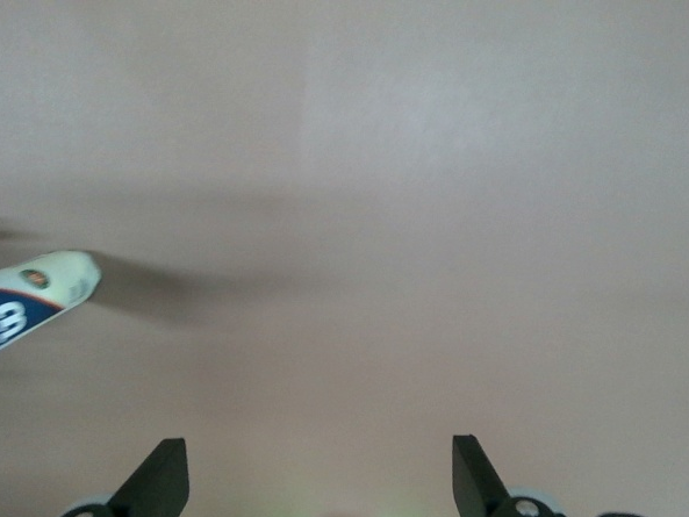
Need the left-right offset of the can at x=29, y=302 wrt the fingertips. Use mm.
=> left 322
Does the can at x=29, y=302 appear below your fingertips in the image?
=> no
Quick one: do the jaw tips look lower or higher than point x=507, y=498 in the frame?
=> higher
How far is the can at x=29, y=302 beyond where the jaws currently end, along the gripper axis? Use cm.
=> 30.8
